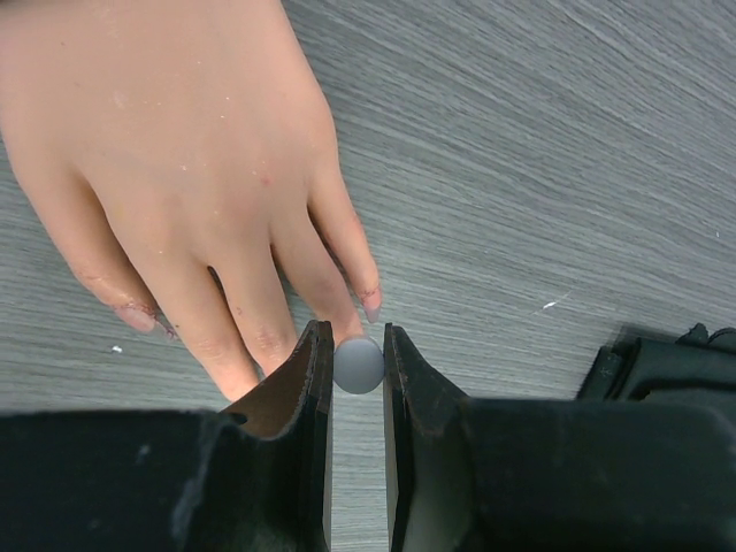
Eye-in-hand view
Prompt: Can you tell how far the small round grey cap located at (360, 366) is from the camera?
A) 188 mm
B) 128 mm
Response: B)

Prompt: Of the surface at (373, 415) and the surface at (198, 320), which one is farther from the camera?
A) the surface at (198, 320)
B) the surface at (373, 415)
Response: B)

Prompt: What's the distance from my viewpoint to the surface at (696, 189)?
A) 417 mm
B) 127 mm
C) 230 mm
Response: C)

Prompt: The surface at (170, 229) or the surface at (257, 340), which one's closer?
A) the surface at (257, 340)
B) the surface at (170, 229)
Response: B)

